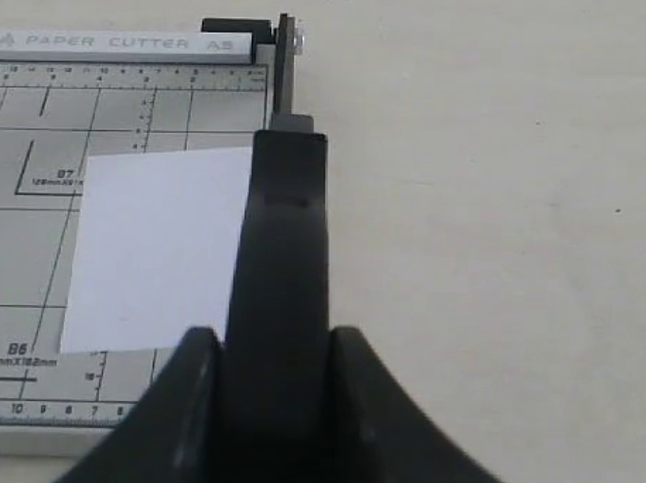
true distance the spot at pixel [260, 468] to the spot at pixel [180, 465] (metres) = 0.022
point-to-point distance the spot at pixel [388, 267]–the spot at pixel [373, 34] (metres) = 0.187
camera-to-spot at pixel [115, 181] distance (metres) = 0.343
depth margin the spot at pixel [373, 34] over the spot at pixel [598, 437] (metres) = 0.149
which farther the spot at pixel [388, 267] or the spot at pixel [180, 465] = spot at pixel [388, 267]
the spot at pixel [205, 134] depth value (metres) = 0.363
